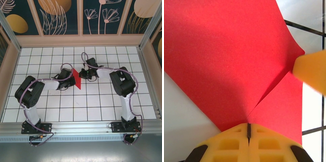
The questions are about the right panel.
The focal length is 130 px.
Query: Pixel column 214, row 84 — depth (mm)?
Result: 85 mm
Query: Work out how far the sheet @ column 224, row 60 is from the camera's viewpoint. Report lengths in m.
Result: 0.088 m
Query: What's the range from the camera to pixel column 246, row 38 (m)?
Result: 0.096 m
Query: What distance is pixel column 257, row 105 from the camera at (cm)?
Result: 10.0 cm
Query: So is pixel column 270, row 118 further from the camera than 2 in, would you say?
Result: yes
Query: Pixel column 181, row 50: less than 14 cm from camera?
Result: yes
